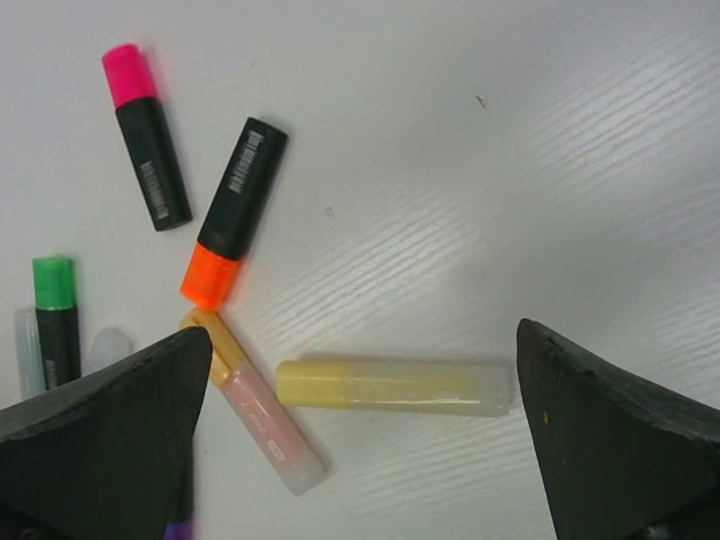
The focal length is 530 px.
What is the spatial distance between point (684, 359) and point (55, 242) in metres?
0.37

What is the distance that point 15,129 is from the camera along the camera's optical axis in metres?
0.36

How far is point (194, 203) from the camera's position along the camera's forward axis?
308 mm

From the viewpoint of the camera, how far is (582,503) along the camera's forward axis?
0.10 meters

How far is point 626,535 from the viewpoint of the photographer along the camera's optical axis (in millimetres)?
81

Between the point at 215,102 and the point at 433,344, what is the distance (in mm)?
177

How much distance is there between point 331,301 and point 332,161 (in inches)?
2.82

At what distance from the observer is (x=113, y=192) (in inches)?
13.07

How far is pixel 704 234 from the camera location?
0.21 meters

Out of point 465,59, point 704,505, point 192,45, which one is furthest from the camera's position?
point 192,45

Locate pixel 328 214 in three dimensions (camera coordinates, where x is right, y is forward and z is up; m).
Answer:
(-0.016, 0.273, 0.029)

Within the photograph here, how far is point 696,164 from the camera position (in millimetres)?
205

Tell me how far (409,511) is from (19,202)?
1.064 feet

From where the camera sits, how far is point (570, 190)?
0.738ft

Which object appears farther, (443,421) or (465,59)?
(443,421)

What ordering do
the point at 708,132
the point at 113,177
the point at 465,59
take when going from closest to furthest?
the point at 708,132 → the point at 465,59 → the point at 113,177

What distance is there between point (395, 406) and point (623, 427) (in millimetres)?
180

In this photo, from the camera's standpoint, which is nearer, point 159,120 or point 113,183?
point 159,120

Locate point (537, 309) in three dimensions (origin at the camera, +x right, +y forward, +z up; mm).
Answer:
(80, 236, -18)

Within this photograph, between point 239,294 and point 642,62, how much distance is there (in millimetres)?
226

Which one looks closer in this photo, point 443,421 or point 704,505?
point 704,505

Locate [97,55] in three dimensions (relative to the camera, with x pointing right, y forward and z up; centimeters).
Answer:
(-16.0, 32.7, 13.1)

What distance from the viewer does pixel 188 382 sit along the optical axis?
0.438ft
